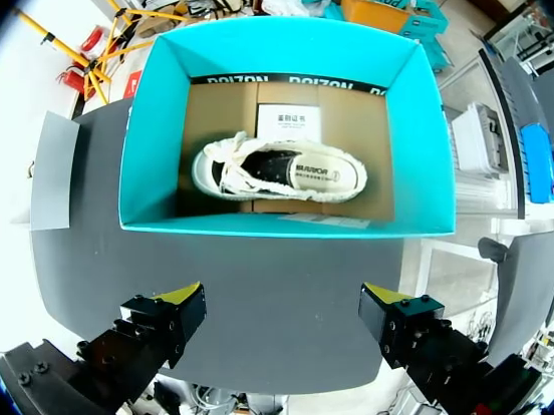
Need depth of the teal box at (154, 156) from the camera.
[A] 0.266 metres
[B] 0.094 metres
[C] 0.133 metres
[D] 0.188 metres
A
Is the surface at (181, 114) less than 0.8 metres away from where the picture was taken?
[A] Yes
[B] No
A
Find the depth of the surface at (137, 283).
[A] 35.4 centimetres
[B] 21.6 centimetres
A
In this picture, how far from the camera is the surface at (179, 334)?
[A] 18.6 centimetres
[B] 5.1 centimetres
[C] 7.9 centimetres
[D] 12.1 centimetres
C
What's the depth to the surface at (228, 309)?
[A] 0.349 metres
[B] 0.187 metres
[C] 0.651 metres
A
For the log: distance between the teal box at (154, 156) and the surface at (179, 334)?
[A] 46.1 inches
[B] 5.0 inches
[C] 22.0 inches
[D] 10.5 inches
D
